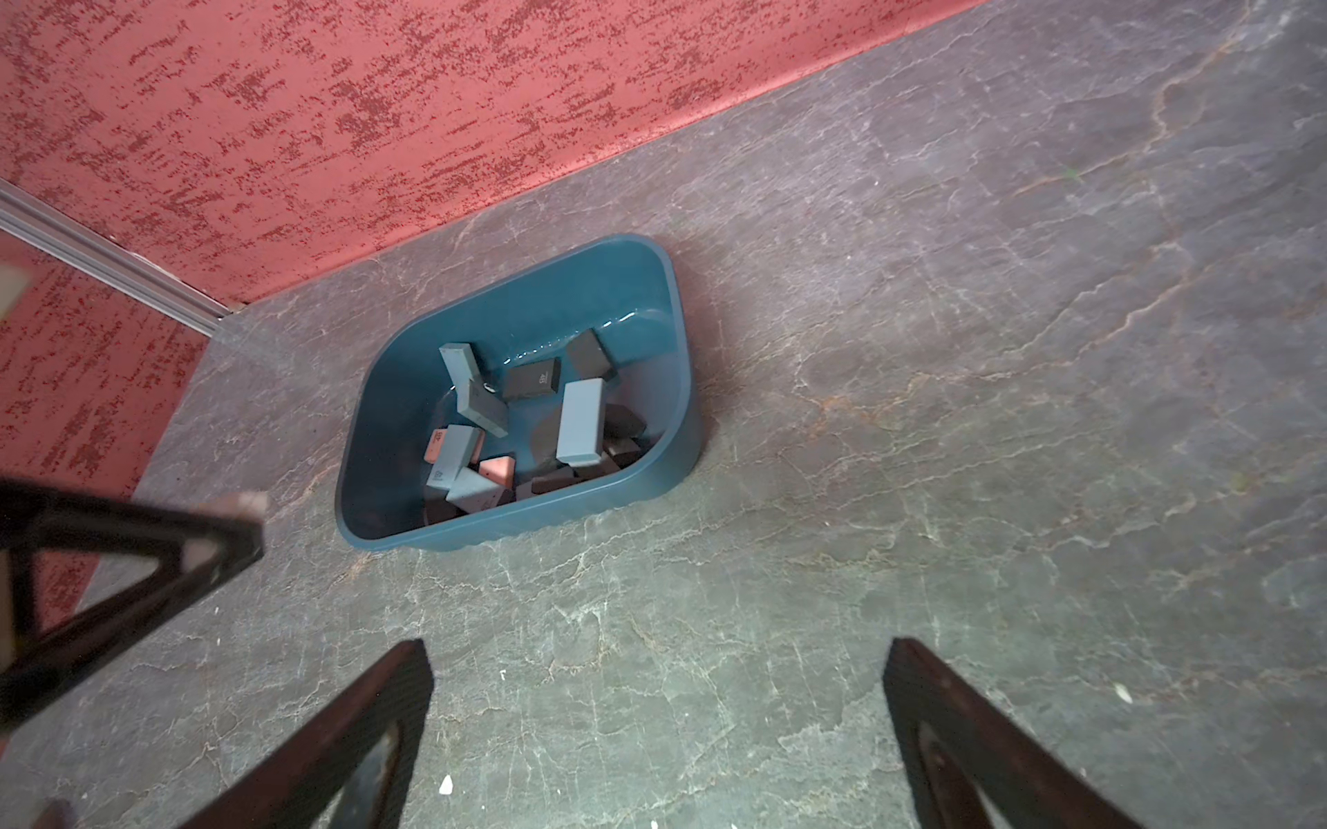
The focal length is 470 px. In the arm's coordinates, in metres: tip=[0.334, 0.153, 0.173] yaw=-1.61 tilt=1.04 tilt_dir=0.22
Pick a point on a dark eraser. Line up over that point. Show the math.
Dark eraser: at (532, 381)
Going straight down, the gripper lands at: (788, 685)
Offset right in the picture ≈ -0.165 m
Offset up in the picture ≈ 0.189 m
Picture right, in the arm's axes = (cos(yaw), sin(yaw)) = (cos(-1.61), sin(-1.61)) = (-0.039, -0.999)
Picture up, in the arm's axes = (-sin(yaw), cos(yaw)) = (0.999, -0.039)
Move = offset right × picture right + offset up × picture up = -0.165 × (-0.039, -0.999) + 0.189 × (0.999, -0.039) = (0.195, 0.157) m
Target = tip + move = (0.334, 0.153) + (0.195, 0.157) = (0.529, 0.310) m
Distance to move = √(0.195² + 0.157²) = 0.250 m
Lined up before moving (within 0.02 m)? 0.250 ≥ 0.02, so no
